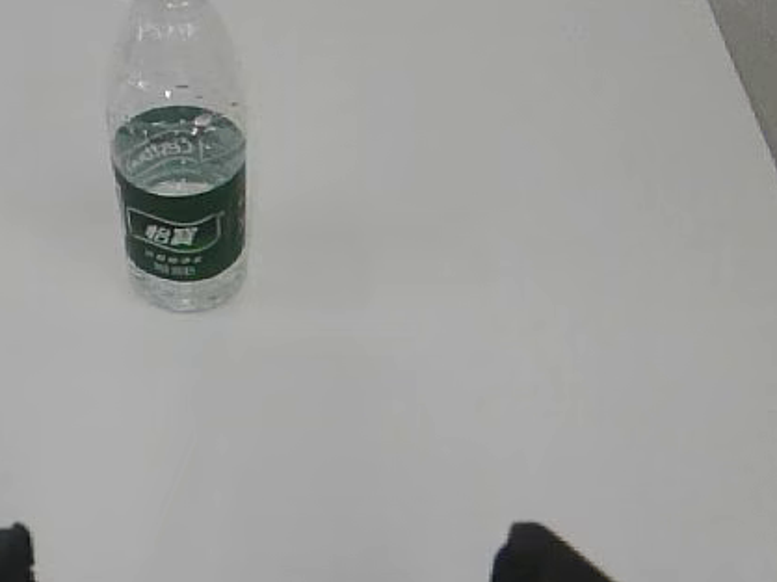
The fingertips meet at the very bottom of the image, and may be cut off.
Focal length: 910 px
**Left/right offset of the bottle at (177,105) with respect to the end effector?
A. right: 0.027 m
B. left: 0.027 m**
B

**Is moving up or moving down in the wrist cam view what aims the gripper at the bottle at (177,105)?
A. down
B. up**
B

